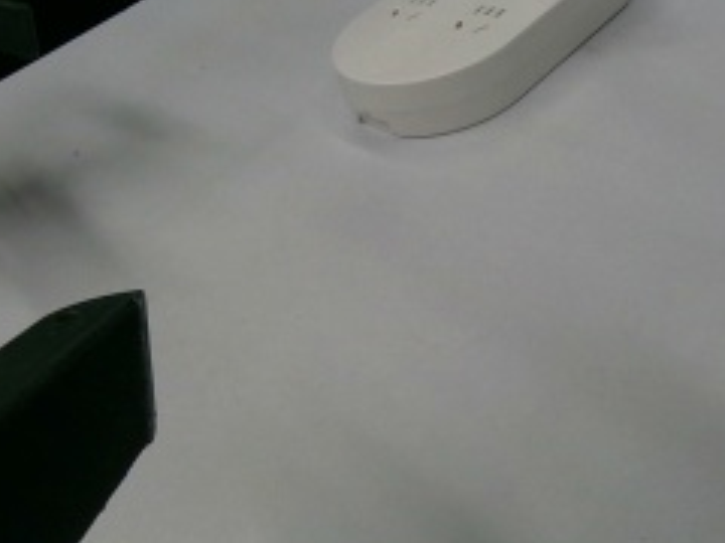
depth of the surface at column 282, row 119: 35.4 cm
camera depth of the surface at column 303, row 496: 19.7 cm
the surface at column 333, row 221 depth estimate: 28.0 cm
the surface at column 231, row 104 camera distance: 38.3 cm
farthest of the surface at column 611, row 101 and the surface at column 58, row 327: the surface at column 611, row 101
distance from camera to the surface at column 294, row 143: 33.2 cm
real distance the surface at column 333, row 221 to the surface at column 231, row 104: 14.3 cm
